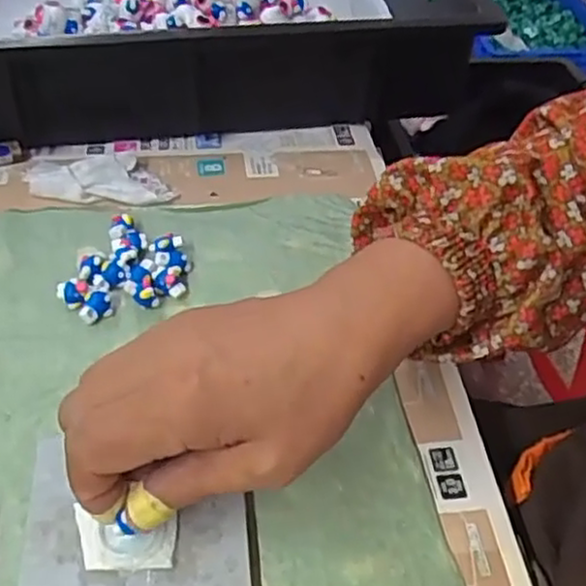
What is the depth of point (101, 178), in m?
0.484
